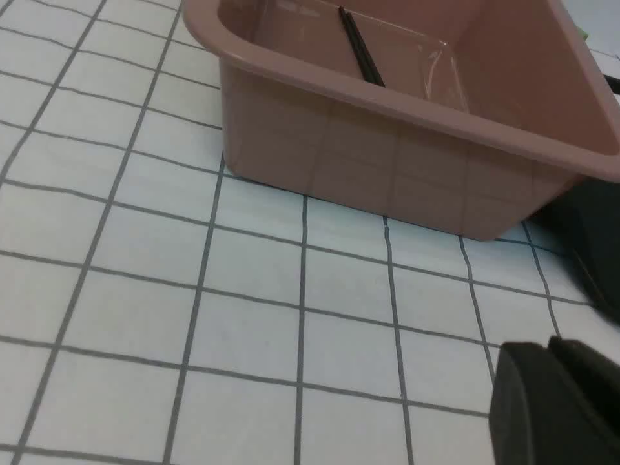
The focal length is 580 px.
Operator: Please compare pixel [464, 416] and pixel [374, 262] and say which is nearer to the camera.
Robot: pixel [464, 416]
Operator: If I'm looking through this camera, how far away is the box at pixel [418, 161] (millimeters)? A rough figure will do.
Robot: 286 mm
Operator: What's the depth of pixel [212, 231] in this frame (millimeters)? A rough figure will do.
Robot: 285 mm
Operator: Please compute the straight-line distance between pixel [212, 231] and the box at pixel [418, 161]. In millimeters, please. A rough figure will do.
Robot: 106 mm
